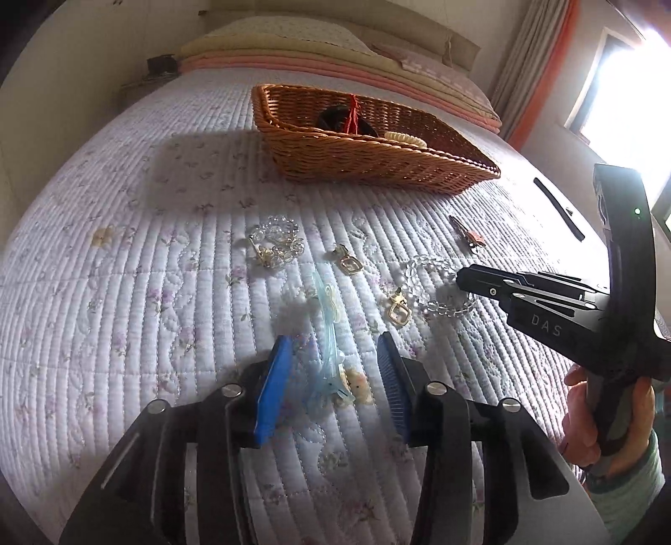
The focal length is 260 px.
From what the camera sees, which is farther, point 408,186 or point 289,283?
point 408,186

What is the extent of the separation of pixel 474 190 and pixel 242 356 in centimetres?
38.5

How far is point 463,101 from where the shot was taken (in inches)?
41.55

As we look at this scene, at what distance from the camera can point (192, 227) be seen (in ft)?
0.542

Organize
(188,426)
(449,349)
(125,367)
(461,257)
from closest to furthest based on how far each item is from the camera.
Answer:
(188,426)
(125,367)
(449,349)
(461,257)

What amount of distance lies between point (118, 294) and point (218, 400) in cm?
11.5

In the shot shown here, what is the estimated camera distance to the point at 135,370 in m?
0.098

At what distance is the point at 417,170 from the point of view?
24.0cm

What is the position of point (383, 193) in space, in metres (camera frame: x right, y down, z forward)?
(0.049, -0.086, 0.252)

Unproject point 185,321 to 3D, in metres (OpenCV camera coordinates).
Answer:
(-0.083, 0.025, 0.124)

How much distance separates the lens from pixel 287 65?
79.2 cm

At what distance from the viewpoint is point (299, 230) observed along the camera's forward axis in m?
0.189

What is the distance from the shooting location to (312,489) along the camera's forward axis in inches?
3.46

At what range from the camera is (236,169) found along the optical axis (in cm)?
22.1

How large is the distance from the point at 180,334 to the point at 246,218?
0.101m

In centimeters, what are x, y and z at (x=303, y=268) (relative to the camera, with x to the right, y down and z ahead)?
(-2.1, -0.5, 16.7)

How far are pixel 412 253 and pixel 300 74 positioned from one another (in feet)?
3.095

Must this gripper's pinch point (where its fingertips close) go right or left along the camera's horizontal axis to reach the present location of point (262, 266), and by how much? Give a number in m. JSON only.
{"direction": "left", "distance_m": 0.046}

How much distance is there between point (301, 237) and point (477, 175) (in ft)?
0.704

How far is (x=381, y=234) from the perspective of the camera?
0.682 ft

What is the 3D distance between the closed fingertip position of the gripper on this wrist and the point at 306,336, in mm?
17

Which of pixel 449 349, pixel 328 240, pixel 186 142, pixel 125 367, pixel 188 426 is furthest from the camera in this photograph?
pixel 186 142

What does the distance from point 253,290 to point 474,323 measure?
0.160m

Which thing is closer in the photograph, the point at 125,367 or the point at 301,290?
the point at 125,367

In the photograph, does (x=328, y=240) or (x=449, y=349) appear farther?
(x=328, y=240)

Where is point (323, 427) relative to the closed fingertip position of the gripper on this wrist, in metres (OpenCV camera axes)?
(-0.005, 0.038, -0.022)

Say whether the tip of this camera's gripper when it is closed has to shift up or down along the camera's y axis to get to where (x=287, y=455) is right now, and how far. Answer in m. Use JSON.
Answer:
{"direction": "down", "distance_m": 0.047}
